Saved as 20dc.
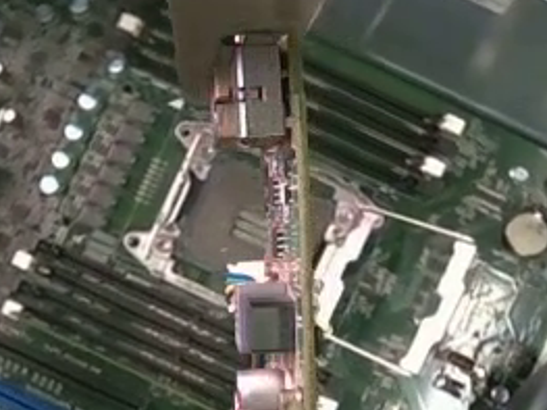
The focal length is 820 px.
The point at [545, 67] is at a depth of 29.8 cm.
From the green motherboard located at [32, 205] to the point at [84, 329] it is 6.2 cm.
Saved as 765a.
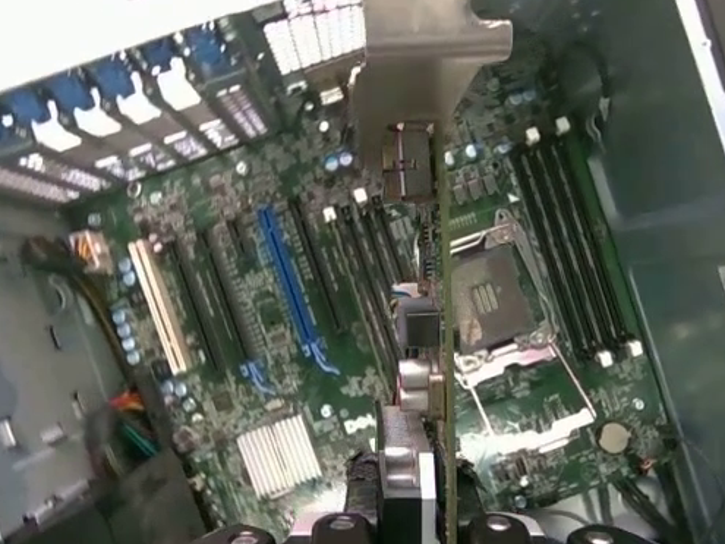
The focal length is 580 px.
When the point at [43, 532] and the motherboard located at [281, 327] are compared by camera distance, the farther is the motherboard located at [281, 327].
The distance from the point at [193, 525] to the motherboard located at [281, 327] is 12.9 cm.
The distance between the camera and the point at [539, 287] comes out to 36.8 cm.
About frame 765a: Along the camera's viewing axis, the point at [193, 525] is 33.5 cm out.
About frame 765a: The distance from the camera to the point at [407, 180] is 12.9 cm.
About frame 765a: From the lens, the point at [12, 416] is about 26.0 cm away.
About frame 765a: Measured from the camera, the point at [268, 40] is 29.1 cm away.
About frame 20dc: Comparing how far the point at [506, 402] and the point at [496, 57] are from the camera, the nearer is the point at [496, 57].
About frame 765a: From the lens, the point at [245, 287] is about 37.3 cm away.
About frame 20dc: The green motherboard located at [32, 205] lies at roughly 37.1 cm from the camera.
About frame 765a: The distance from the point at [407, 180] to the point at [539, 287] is 26.2 cm.
